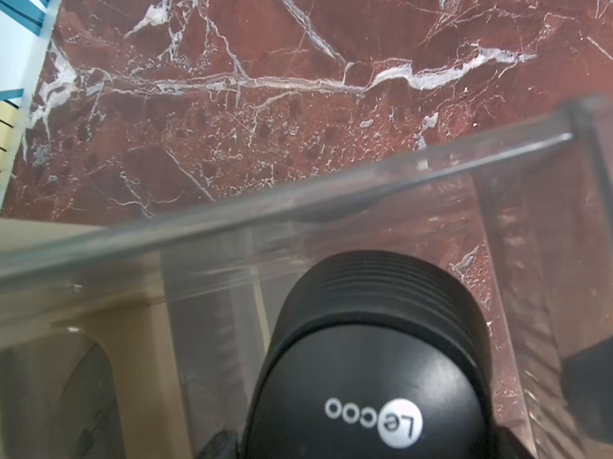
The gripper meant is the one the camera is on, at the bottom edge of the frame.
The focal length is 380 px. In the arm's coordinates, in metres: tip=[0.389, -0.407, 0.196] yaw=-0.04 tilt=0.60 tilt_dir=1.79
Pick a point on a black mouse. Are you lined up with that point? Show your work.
Black mouse: at (363, 360)
Going straight down, the gripper lands at: (360, 443)
Gap right in the image ≈ 0.003 m
Gap up in the image ≈ 0.021 m
Image right, in the arm's axes = (cos(yaw), sin(yaw)) = (cos(-0.04), sin(-0.04)) = (0.999, -0.040)
Image up, in the arm's axes = (-sin(yaw), cos(yaw)) = (0.040, 0.999)
Move = gap right × image right + gap up × image up = 0.003 × (0.999, -0.040) + 0.021 × (0.040, 0.999) = (0.004, 0.021) m
New position = tip + move = (0.389, -0.407) + (0.004, 0.021) = (0.393, -0.386) m
Length of the move = √(0.004² + 0.021²) = 0.021 m
Lined up (within 0.02 m)? 0.021 ≥ 0.02, so no
